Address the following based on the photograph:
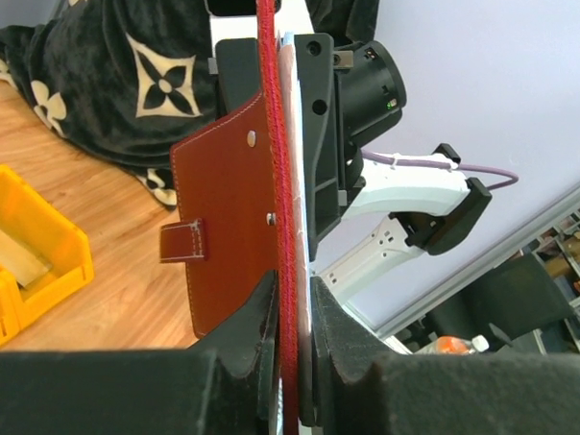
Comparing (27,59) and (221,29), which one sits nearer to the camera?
(221,29)

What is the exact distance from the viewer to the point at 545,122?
73.8 centimetres

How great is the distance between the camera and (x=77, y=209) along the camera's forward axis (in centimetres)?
66.5

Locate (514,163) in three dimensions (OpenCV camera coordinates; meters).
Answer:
(0.430, -0.103, 0.782)

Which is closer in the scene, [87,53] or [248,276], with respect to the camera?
[248,276]

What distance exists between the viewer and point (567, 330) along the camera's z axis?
4.53 metres

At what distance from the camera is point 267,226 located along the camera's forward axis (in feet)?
0.45

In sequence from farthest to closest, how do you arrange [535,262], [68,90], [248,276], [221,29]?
1. [535,262]
2. [68,90]
3. [221,29]
4. [248,276]

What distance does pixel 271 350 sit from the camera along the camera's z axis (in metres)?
0.09

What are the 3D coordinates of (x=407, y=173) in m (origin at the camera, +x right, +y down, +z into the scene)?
(0.124, -0.046, 0.433)

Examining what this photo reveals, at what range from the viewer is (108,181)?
75.2 cm

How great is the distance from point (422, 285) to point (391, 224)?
0.42m

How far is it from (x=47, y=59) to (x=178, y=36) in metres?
0.27

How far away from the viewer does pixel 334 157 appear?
23.1cm

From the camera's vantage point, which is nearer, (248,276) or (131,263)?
(248,276)

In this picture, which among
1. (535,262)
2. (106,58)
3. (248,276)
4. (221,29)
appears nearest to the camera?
(248,276)

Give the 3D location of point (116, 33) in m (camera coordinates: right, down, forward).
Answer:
(-0.266, -0.283, 0.645)

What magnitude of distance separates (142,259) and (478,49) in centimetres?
67.9

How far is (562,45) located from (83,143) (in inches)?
33.10

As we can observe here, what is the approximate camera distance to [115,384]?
32mm

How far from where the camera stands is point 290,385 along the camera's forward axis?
0.10m

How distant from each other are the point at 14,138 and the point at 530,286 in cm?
273.8

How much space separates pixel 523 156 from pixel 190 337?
2.233 feet
